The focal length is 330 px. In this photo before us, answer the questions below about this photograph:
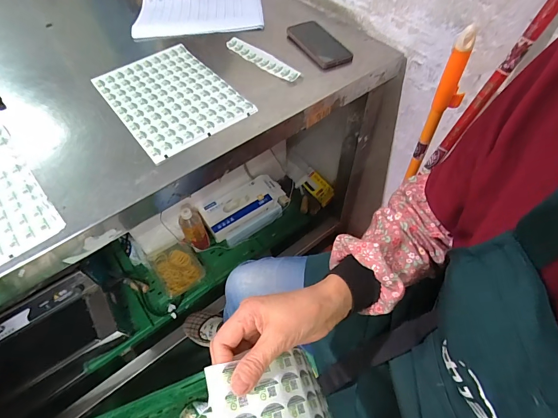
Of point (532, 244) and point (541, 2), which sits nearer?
point (532, 244)

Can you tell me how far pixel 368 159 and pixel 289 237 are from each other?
0.383 meters

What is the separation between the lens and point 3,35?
0.815 metres

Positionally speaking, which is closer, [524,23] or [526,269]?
[526,269]

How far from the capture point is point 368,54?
664 millimetres

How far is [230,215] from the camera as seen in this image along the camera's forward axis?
3.317ft

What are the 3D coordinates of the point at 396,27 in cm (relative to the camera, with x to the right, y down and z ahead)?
(23.9, -36.8, 66.2)

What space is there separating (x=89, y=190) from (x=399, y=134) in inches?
26.59

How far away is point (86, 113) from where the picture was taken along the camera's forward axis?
591 millimetres

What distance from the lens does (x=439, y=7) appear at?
57.6 cm

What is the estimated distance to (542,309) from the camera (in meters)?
0.226

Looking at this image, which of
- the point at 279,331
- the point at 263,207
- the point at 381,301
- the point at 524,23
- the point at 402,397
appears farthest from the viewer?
the point at 263,207

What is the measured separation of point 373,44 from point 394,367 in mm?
616

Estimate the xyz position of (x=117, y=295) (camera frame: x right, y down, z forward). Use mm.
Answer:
(-476, 255, 963)

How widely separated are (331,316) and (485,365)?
0.437ft

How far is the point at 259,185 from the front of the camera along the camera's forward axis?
42.22 inches

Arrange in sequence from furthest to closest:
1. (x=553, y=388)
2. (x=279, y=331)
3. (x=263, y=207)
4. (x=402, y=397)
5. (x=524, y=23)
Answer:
(x=263, y=207) > (x=524, y=23) > (x=402, y=397) > (x=279, y=331) > (x=553, y=388)

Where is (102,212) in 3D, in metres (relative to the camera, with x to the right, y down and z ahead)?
(-0.254, 0.005, 0.468)

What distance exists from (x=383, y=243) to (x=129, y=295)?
2.907 ft

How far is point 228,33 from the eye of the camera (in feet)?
2.396

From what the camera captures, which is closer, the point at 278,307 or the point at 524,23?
the point at 278,307

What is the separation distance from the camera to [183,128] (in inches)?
21.70

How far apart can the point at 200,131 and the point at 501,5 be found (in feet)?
1.678
